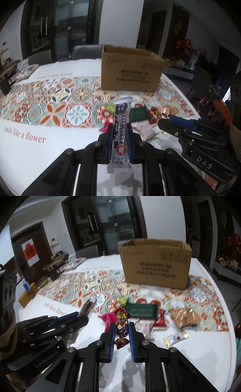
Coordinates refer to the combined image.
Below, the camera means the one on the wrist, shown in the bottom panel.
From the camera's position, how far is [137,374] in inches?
5.60

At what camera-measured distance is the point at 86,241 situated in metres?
2.481

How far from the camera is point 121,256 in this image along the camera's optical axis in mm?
291

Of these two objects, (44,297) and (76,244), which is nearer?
(44,297)

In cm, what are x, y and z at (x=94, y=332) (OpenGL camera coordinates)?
(-7.6, -8.9, -23.8)

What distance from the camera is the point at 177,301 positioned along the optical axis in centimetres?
25.2

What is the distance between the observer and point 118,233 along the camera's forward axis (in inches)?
51.36

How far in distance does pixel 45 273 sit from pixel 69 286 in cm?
56.7

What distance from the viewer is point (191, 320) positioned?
169 millimetres

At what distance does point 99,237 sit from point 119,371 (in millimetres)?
3763

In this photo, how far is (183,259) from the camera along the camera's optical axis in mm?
204

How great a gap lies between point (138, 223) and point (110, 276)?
4.112ft

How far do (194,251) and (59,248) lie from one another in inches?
167.23

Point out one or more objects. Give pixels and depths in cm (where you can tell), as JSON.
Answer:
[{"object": "pink wrapper", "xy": [108, 318]}, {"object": "red packet", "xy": [160, 319], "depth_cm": 20.5}, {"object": "silver bar", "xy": [175, 337], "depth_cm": 16.9}, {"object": "green packet", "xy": [141, 312], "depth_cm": 22.7}, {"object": "orange-gold bag", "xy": [184, 317], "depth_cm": 17.2}, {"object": "patterned tablecloth", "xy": [84, 292], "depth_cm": 39.1}]

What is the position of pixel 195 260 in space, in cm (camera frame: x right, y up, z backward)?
(52.1, 28.0, -45.7)

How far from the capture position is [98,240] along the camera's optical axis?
2.302m

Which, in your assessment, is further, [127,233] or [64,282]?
[127,233]

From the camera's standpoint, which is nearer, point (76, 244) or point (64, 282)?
point (64, 282)
